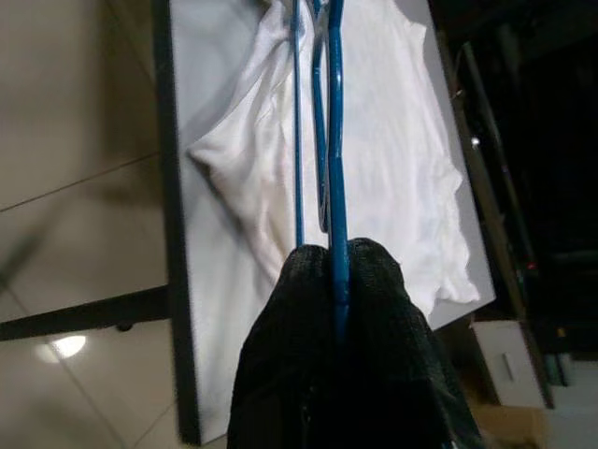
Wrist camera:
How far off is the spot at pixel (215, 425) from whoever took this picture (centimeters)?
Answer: About 17.7 cm from the camera.
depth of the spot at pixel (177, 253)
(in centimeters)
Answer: Its depth is about 19.3 cm.
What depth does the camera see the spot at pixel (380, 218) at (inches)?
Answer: Approximately 14.3 in.
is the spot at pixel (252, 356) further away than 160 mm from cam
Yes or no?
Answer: No
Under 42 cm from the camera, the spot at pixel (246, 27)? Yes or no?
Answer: Yes
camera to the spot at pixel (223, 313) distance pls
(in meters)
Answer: 0.191 m from the camera.
